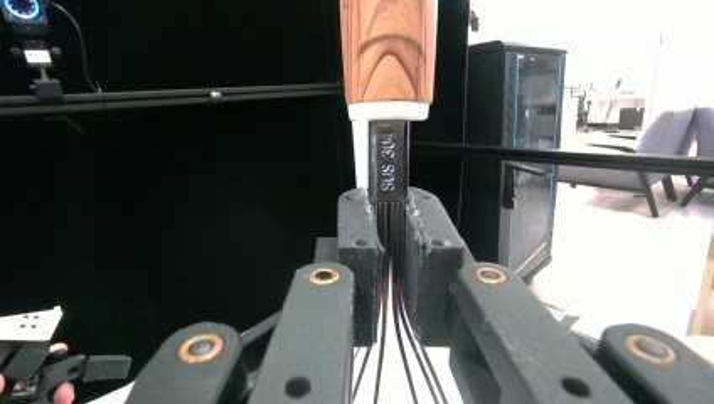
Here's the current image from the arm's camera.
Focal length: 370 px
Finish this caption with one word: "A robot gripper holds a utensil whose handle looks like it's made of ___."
Wood
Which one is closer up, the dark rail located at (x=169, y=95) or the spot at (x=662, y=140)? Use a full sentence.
Of the dark rail located at (x=169, y=95) and the spot at (x=662, y=140), the shallower in depth is the dark rail located at (x=169, y=95).
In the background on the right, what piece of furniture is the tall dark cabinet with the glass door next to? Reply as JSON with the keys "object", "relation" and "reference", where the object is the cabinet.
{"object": "tall dark cabinet", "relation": "next to", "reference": "grey chair"}
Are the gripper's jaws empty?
No, they're holding a utensil.
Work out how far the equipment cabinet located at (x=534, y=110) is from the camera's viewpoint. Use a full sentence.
Along the camera's viewing axis, the equipment cabinet located at (x=534, y=110) is 1520mm out.
